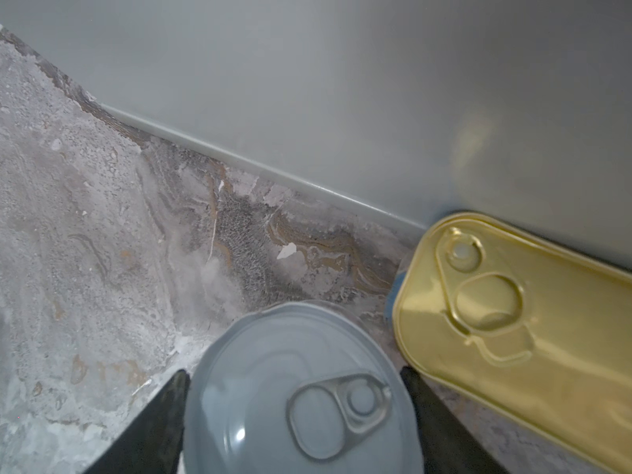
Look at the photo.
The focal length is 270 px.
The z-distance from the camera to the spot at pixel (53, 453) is 15.1 cm.
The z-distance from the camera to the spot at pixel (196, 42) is 7.1 cm.
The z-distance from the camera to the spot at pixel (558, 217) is 8.1 cm.
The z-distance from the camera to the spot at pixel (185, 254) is 16.4 cm.
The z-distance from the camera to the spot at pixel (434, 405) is 7.8 cm.
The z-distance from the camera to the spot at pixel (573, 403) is 8.8 cm.
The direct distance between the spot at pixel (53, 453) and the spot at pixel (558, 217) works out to 27.5 cm.
